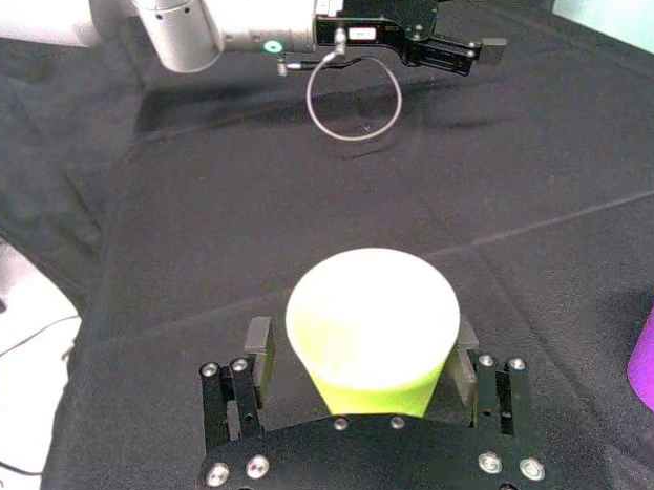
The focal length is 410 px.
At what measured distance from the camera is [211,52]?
361 millimetres

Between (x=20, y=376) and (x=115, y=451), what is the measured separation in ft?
3.977

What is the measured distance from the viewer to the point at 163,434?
21.3 centimetres

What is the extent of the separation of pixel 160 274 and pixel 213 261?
3.9 cm

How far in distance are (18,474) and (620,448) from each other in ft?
3.957

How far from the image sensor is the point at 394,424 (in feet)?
0.408

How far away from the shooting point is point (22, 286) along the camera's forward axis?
1.407 meters

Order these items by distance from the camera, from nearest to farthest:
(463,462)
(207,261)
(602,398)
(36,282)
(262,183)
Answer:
(463,462) < (602,398) < (207,261) < (262,183) < (36,282)

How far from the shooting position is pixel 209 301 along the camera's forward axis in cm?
27.5

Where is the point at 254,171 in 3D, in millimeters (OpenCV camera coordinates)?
(-67, -68, 384)

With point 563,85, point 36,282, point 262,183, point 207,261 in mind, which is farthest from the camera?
point 36,282

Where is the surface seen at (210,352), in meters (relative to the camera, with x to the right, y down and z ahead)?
(-0.070, 0.064, 0.247)

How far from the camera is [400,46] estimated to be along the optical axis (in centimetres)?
33.0

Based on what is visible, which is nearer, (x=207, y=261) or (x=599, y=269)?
(x=599, y=269)

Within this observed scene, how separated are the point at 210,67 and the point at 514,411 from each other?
59.5cm

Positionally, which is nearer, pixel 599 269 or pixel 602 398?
pixel 602 398

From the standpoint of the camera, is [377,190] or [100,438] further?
[377,190]

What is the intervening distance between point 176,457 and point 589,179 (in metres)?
0.345

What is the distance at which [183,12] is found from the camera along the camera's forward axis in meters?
0.324

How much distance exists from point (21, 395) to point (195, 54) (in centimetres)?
116.3

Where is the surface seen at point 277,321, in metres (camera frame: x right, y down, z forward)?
(-0.031, 0.048, 0.258)

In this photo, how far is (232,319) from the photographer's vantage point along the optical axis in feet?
0.862

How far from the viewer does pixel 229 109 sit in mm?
485
